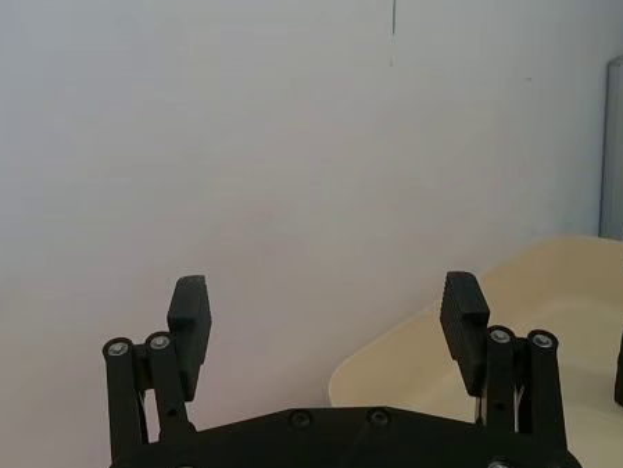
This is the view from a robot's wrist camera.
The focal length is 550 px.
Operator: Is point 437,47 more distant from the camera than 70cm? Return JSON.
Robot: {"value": false}
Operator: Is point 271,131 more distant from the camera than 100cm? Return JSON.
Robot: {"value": false}
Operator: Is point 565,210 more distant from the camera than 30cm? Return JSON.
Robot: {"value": true}
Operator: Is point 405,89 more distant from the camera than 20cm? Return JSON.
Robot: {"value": true}
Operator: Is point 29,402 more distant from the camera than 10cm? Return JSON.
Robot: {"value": true}
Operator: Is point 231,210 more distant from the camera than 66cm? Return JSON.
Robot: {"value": false}
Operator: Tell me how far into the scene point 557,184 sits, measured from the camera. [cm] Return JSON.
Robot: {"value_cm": 64.3}
